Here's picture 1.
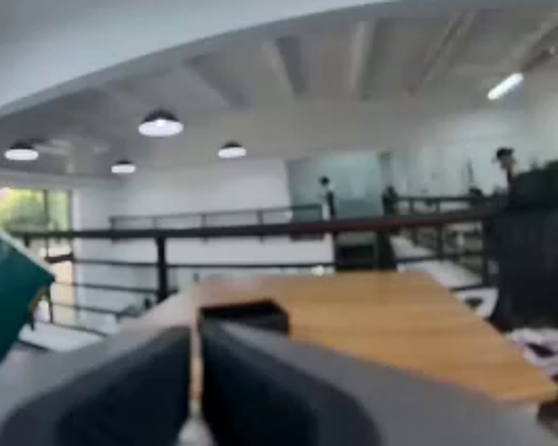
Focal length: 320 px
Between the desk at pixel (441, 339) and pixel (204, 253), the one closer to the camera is the desk at pixel (441, 339).
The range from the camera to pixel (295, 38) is 4.7 m.
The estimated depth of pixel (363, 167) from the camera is 7.4 m.
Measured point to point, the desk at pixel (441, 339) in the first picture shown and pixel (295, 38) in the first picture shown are 5.1 m apart.
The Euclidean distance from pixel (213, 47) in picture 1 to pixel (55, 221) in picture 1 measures 6.8 m.
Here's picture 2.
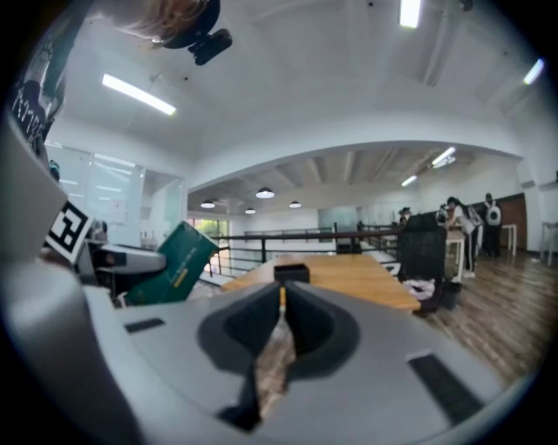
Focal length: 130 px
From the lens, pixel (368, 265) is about 0.9 m away.
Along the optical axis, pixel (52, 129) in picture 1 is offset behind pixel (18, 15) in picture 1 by 3.5 m.
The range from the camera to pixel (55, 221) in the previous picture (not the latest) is 6.4 m.
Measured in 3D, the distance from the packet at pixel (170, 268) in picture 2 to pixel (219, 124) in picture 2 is 3.7 m.
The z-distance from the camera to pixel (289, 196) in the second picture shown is 7.7 m.
